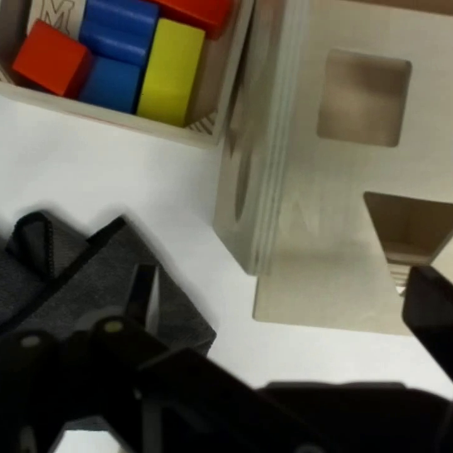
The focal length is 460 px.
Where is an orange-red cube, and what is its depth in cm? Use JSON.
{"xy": [50, 58], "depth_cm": 24.2}
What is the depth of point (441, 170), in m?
0.19
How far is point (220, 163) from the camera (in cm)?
31.4
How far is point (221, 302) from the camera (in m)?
0.33
